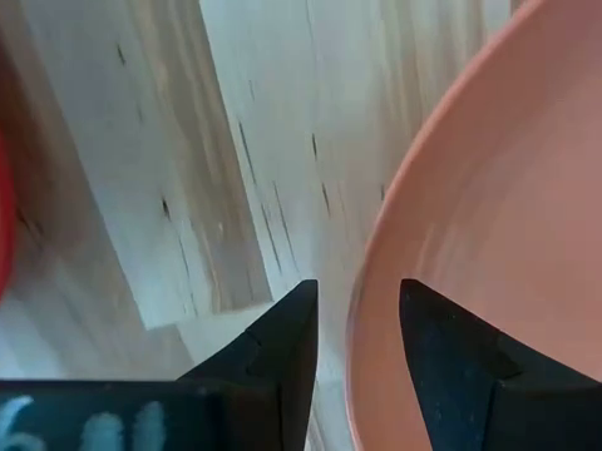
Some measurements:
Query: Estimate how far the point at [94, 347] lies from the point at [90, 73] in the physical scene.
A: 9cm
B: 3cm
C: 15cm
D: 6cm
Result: A
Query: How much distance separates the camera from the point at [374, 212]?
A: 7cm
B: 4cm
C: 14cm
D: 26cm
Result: C
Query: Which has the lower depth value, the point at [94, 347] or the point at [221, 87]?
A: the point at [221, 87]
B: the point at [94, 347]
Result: A
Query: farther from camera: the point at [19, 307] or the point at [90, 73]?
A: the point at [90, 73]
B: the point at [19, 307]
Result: B
